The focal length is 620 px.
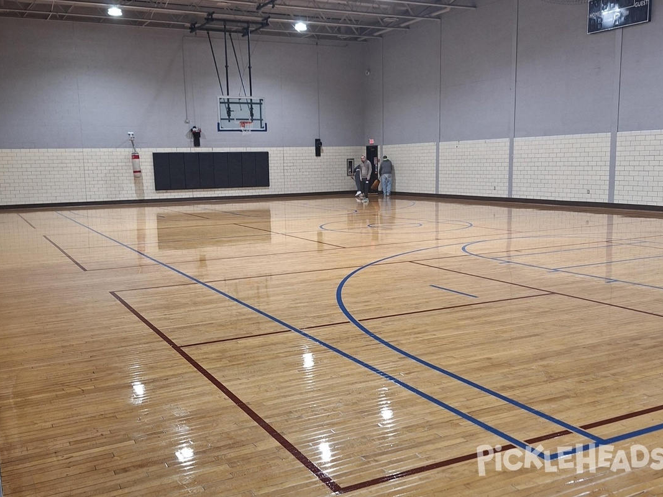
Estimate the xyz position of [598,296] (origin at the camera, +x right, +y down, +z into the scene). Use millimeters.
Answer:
(2434, 439, 5666)

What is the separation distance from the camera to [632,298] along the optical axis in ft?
18.3

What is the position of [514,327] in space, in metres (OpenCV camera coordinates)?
(1.37, 0.59, 4.65)

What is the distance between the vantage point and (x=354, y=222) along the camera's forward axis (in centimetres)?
1322

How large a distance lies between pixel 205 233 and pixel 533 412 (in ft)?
29.9

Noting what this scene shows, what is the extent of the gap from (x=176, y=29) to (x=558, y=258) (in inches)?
663

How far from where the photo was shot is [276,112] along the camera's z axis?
74.1 feet

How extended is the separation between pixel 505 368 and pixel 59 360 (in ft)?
9.35

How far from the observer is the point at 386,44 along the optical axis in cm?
2282

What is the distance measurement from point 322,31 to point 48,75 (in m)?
9.34

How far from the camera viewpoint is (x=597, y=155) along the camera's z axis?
15.5 meters

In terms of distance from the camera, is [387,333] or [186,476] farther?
[387,333]

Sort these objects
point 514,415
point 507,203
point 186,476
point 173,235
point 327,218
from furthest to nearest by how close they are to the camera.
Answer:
point 507,203 > point 327,218 > point 173,235 > point 514,415 > point 186,476

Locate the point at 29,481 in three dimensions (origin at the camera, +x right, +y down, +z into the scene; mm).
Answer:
(-1208, 931, 2468)

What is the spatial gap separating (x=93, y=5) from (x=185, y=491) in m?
17.9

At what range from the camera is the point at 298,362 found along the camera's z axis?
3926 millimetres

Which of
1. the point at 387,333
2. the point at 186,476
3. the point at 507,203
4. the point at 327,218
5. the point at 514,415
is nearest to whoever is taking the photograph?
the point at 186,476

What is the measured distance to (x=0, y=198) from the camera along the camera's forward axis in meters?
18.9

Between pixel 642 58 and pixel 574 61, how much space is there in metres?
1.86

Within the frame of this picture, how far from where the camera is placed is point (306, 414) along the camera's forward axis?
312cm

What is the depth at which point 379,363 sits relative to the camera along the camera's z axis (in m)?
3.87

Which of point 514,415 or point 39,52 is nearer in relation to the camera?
point 514,415

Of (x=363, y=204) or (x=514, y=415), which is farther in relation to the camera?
(x=363, y=204)
